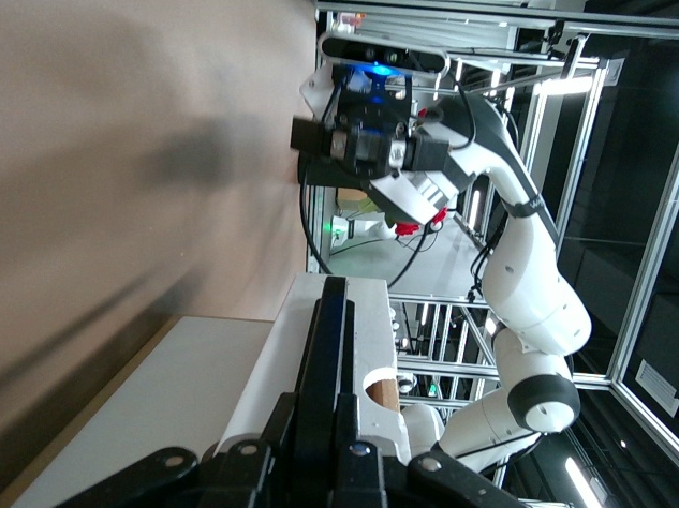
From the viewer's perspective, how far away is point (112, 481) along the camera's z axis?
0.101 m

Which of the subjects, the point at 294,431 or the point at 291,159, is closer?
the point at 294,431

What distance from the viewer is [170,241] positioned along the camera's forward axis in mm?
391

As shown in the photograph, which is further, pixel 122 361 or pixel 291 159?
pixel 291 159

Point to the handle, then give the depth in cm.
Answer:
(383, 390), 20.6 cm

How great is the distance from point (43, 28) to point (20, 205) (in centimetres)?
9.3

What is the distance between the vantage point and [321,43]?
1.132 feet

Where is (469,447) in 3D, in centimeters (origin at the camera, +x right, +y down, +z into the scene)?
(23.3, 34.8, 73.5)

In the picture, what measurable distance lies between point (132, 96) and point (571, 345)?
606 millimetres

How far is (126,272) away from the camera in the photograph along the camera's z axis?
319 mm

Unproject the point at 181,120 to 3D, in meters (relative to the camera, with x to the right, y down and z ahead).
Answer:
(-0.148, -0.126, 0.392)

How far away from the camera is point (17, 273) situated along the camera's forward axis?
0.704 feet

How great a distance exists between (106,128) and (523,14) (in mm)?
1254

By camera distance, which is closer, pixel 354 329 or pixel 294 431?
pixel 294 431

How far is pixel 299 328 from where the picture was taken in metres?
0.229

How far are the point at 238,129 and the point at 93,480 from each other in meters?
0.454

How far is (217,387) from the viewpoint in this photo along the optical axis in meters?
0.302

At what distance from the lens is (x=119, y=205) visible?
30.2 centimetres
